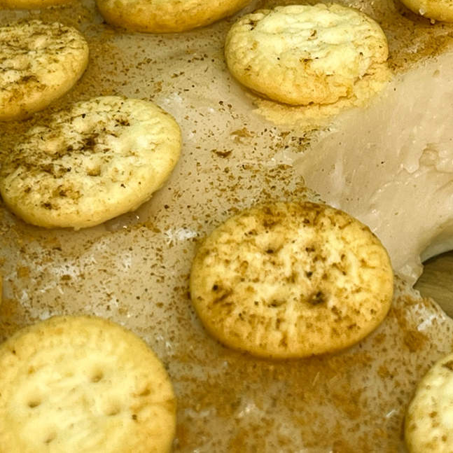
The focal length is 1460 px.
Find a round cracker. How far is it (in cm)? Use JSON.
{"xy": [290, 280], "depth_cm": 31.6}
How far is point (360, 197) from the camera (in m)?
0.392
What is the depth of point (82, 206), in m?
0.326
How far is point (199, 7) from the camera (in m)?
0.380
